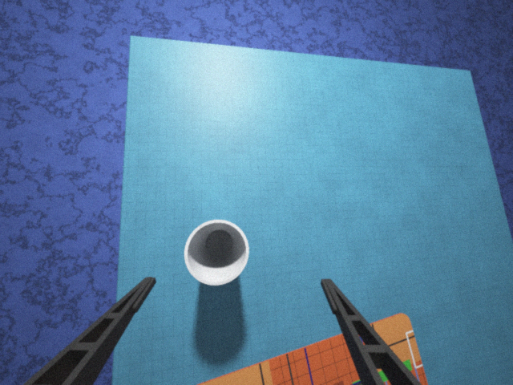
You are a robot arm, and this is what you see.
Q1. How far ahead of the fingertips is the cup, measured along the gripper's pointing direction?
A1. 14.4 centimeters

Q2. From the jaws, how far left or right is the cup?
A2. 4.7 centimeters left

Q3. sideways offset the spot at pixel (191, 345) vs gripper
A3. 7.7 centimeters left

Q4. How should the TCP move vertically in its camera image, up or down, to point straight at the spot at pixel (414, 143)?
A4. up

